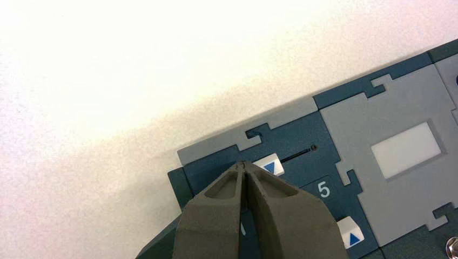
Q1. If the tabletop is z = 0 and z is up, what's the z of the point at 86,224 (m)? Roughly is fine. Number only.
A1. 0.00

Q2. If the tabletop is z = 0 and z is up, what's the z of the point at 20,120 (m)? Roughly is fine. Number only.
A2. 0.00

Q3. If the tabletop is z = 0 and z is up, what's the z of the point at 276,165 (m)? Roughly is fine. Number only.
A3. 0.09

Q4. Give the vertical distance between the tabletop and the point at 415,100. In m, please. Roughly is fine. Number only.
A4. 0.09

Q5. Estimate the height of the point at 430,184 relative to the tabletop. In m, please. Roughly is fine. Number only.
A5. 0.09

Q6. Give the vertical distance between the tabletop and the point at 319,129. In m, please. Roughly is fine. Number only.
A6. 0.09

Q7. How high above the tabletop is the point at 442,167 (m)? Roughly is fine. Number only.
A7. 0.09

